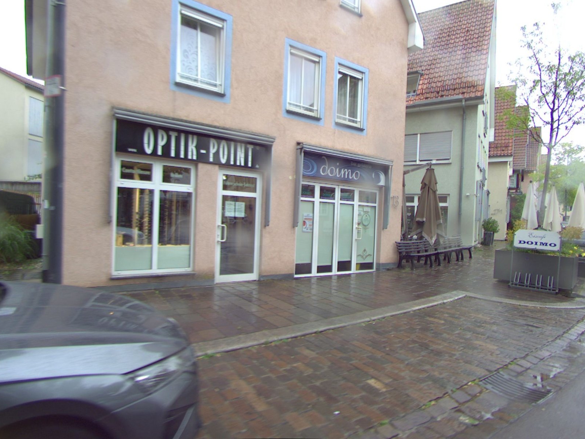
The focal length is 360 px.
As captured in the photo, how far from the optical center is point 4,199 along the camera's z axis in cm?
1119

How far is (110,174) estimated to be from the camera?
5.92m

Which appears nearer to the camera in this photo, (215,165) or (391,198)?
(215,165)

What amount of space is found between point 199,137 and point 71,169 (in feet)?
7.41

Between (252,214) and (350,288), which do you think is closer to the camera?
(252,214)

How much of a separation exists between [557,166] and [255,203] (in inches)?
837

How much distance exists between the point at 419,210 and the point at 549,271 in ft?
13.9

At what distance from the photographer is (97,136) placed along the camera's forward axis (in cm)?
577

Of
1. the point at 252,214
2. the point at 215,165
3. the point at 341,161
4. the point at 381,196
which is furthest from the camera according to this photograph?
the point at 381,196

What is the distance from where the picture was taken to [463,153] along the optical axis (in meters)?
16.3

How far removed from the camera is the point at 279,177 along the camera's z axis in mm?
7986

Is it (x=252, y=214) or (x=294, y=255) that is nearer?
(x=252, y=214)

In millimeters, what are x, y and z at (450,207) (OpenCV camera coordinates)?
(7139, -494, 16557)

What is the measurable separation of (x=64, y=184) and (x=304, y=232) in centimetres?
506

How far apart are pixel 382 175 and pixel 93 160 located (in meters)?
7.15

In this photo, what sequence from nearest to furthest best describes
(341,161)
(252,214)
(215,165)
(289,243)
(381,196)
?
(215,165), (252,214), (289,243), (341,161), (381,196)

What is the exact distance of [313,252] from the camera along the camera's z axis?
879 cm

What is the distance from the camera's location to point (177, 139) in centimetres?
649

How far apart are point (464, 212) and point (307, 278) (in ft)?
36.1

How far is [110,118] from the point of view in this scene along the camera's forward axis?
578cm

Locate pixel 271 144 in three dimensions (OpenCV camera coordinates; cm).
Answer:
(-46, -157, 782)

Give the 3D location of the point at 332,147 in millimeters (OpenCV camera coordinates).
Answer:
(959, -1665, 8712)

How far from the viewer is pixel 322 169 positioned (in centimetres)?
871
